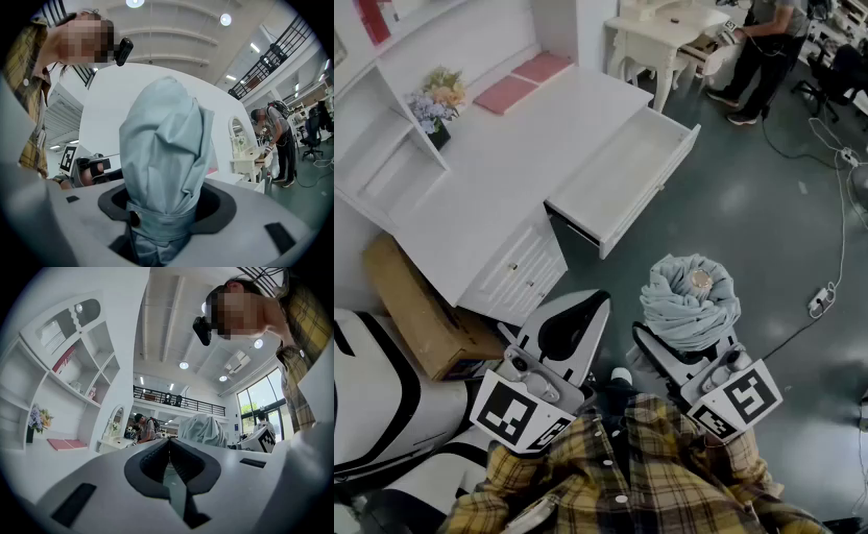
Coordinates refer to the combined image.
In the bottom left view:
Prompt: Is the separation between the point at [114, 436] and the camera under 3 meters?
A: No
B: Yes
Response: B

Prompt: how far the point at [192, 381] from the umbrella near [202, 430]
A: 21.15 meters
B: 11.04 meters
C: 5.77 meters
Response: C

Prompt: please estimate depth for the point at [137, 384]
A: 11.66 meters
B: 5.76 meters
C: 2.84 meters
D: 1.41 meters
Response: B

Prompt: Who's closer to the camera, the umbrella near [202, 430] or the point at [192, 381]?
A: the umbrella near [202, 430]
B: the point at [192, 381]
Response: A

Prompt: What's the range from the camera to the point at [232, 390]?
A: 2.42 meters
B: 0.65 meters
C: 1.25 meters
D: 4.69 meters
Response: D

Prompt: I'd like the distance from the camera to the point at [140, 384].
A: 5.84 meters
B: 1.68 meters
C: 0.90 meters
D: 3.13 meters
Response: A

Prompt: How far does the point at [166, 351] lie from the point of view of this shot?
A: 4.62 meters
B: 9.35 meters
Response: A

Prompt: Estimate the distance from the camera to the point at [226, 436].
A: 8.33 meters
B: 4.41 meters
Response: B

